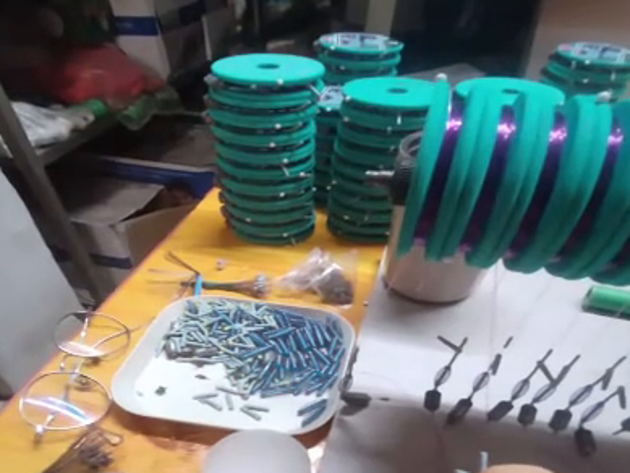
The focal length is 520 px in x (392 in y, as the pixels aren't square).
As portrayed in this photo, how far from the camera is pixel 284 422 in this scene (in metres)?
0.277

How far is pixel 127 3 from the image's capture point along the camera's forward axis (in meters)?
1.274

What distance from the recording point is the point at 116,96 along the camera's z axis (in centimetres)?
116.7

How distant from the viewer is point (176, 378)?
12.23 inches

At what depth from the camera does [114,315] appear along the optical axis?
368 millimetres

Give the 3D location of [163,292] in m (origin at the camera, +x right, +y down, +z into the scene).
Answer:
(-0.115, 0.056, 0.392)

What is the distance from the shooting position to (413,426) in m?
0.266

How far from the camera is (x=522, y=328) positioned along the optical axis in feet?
1.191

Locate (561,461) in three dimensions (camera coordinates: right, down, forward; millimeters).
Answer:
(134, 157, 247)

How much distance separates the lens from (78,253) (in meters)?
1.114

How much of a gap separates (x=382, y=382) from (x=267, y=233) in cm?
22.4

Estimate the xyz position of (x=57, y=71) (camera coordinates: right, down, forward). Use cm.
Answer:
(-52.9, -42.3, 121.9)

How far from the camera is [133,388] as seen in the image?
0.299 metres
